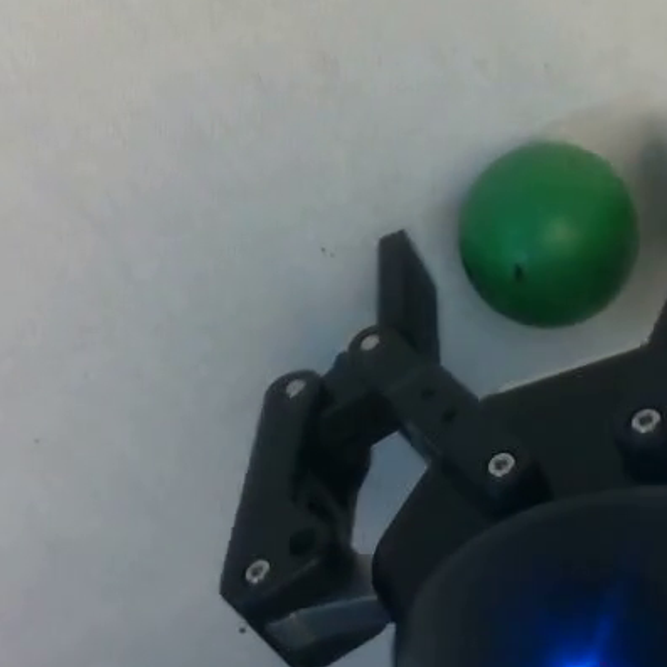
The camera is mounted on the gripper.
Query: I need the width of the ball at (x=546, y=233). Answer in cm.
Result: Approximately 4.2 centimeters
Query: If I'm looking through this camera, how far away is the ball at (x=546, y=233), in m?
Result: Approximately 0.228 meters
